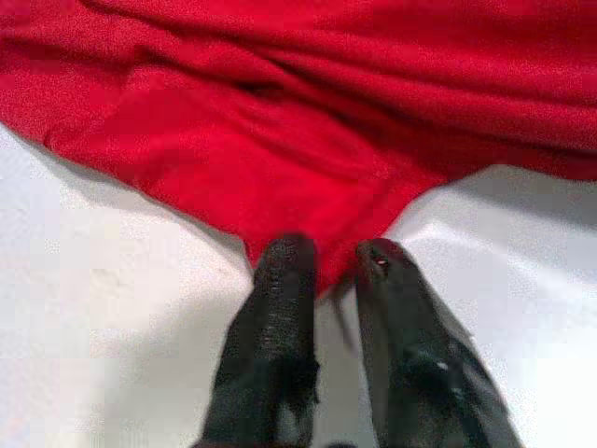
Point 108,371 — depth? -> 4.9 inches
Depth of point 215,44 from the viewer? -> 5.1 inches
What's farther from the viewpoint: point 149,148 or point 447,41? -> point 149,148
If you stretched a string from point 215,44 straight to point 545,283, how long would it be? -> 5.0 inches
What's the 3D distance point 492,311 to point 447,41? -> 2.8 inches
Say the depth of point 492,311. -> 4.0 inches
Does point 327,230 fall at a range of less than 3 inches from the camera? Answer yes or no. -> no
